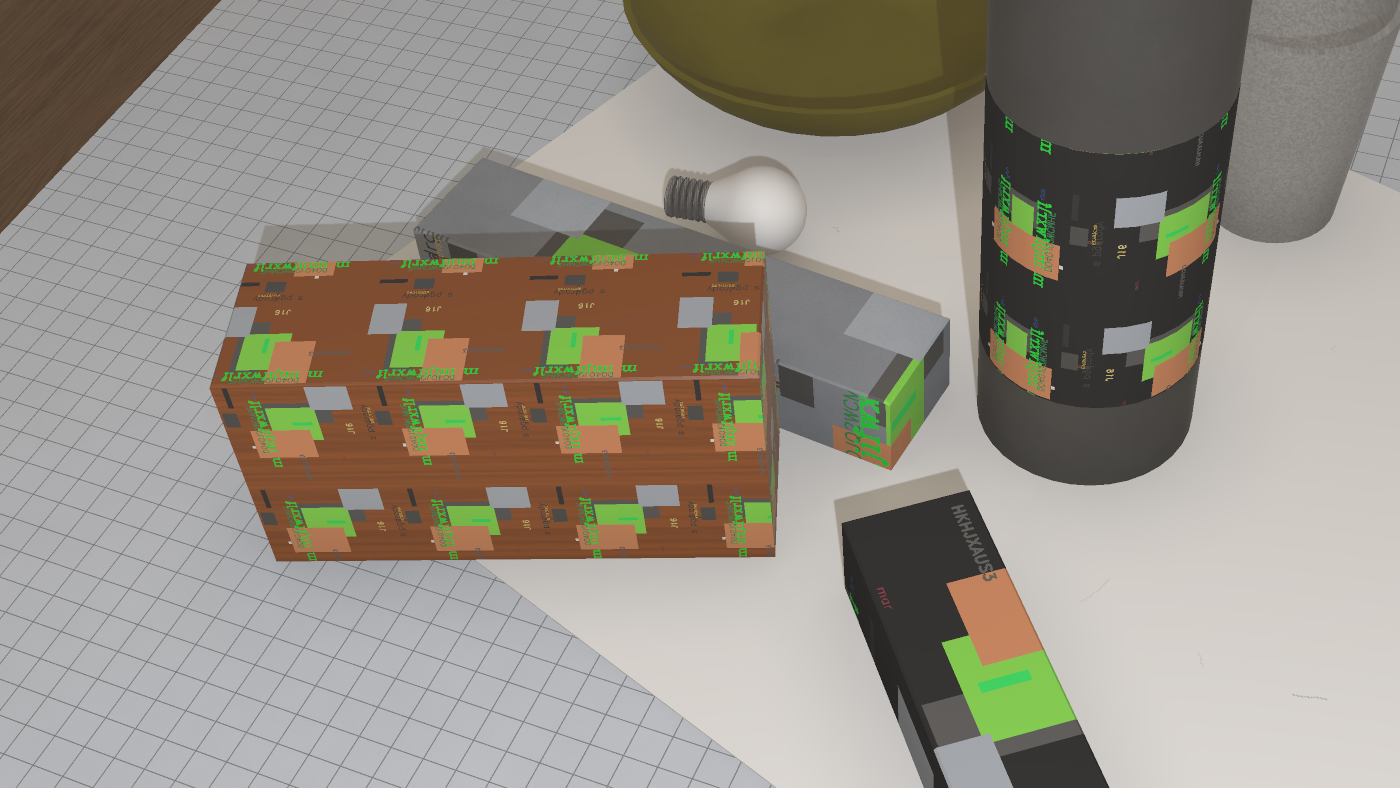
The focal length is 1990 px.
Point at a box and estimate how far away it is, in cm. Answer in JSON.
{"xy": [506, 407], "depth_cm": 63.0}
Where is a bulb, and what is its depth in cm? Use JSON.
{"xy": [743, 207], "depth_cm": 75.9}
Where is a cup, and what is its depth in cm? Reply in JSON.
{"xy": [1302, 111], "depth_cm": 70.6}
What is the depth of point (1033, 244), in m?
0.620
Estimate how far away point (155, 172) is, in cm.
85.0
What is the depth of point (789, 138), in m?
0.829
